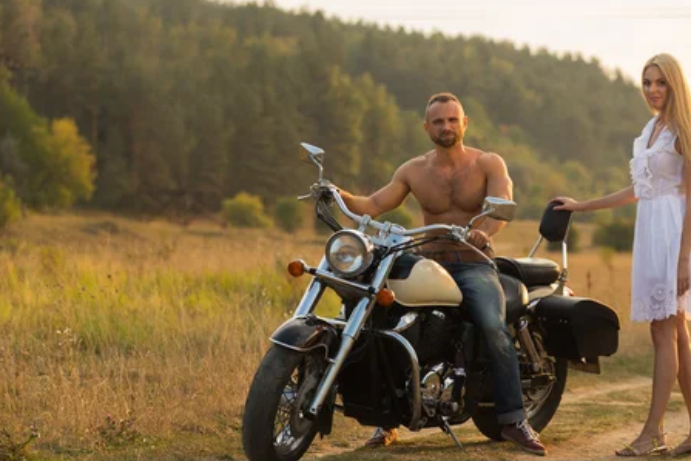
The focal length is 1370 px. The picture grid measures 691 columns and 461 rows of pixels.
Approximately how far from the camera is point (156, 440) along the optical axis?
341 inches

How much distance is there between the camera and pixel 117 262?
21680mm

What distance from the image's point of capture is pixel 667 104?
27.2 feet

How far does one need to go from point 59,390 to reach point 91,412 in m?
0.54

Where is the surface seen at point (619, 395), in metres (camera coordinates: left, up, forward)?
(-2.36, -1.42, 11.78)

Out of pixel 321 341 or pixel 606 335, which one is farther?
pixel 606 335

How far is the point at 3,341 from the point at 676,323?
212 inches

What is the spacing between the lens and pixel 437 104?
27.1 feet

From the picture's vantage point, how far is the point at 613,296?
2111 cm

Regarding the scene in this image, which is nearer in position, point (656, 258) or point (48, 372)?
point (656, 258)

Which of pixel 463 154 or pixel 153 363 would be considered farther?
pixel 153 363

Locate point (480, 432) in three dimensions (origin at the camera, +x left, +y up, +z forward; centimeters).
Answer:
(-91, -136, 918)

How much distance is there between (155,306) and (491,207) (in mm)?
7355

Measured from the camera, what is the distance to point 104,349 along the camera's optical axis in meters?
11.8

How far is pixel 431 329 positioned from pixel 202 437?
1.92 m

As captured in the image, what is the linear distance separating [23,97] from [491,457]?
64.7 meters

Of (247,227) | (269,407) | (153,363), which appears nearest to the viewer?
(269,407)

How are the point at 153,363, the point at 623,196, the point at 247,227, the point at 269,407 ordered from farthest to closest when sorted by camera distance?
the point at 247,227
the point at 153,363
the point at 623,196
the point at 269,407

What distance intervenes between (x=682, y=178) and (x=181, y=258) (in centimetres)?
1696

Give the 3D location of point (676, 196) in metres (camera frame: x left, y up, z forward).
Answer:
(-2.00, 0.21, 8.28)

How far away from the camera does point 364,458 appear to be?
7955 mm

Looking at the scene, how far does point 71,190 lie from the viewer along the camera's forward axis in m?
66.5

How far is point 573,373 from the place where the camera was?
43.4ft
